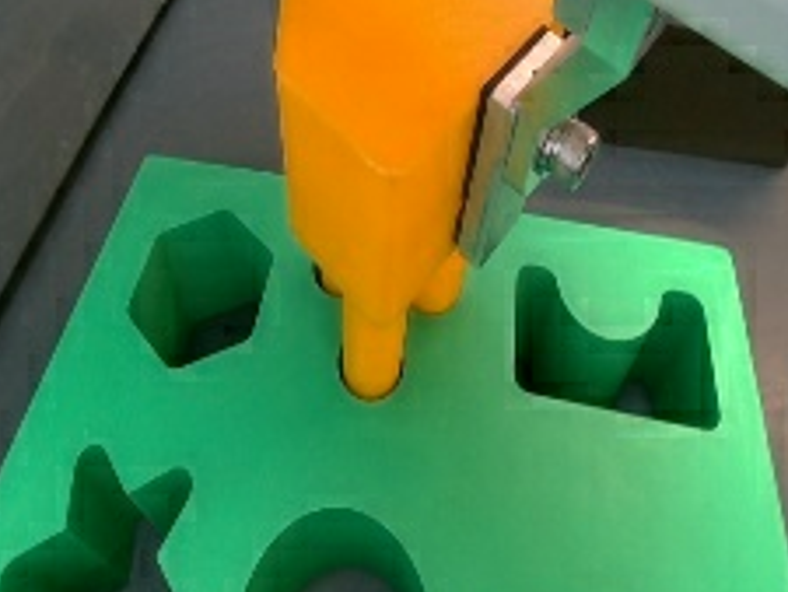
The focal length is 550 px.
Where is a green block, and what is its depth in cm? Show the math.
Location: (569, 471)
Endpoints: (22, 425), (761, 425)
Size in the image = 761 - 22 = 739 px
Actual size: about 22.9 cm
Distance from the camera = focal length * actual size / size in the image = 550 * 22.9 / 739 = 17.0 cm
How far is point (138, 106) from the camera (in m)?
0.325
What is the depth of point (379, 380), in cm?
16.8
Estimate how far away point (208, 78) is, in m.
0.332
